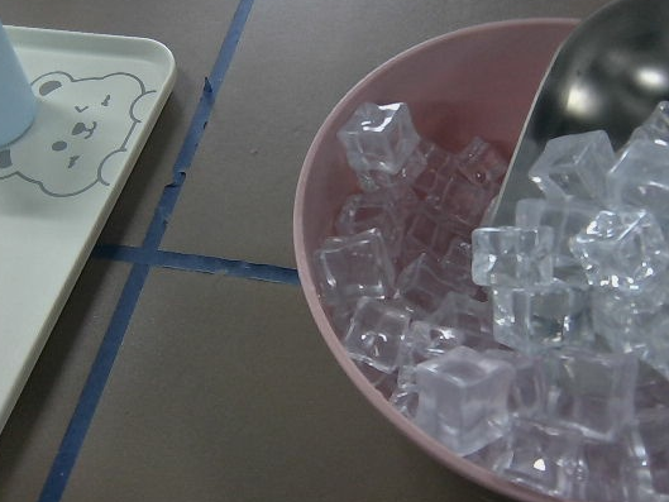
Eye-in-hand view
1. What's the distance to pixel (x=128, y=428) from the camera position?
About 0.272 m.
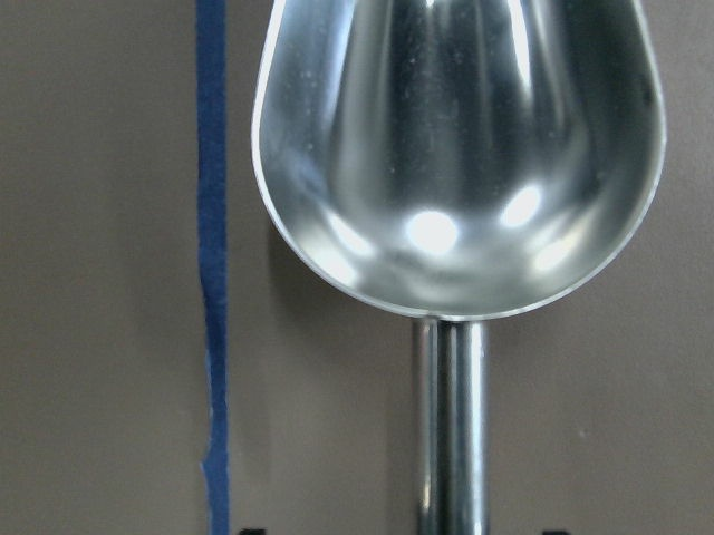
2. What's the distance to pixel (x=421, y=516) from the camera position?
About 0.169 m.
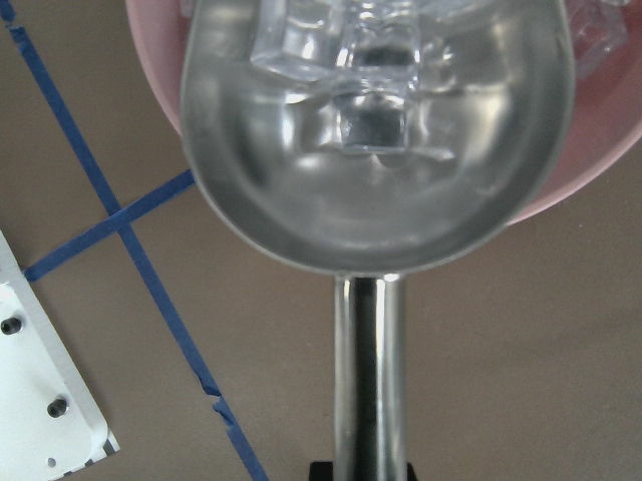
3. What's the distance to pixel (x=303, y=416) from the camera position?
About 0.282 m.
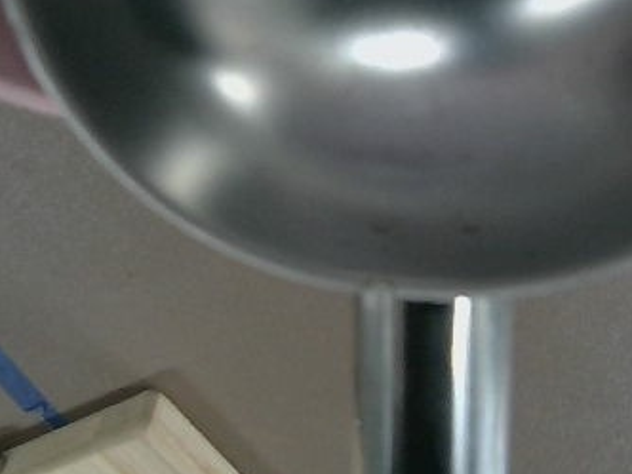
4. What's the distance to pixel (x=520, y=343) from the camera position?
About 0.257 m.
